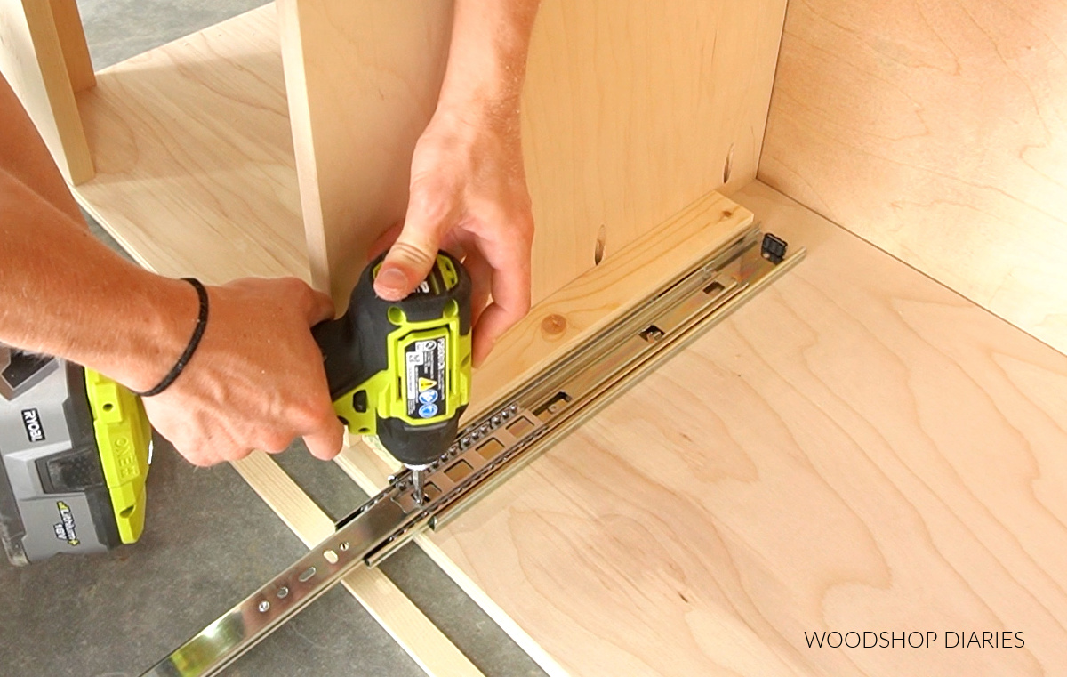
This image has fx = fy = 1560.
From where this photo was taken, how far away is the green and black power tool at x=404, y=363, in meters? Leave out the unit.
0.822

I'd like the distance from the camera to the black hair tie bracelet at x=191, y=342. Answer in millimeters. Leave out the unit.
786

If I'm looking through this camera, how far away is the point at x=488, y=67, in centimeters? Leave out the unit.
82.9

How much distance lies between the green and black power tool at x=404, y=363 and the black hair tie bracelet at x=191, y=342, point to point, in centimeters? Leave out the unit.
11.1

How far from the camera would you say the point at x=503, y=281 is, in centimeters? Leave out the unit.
87.2

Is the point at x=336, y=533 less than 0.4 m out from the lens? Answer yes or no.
No

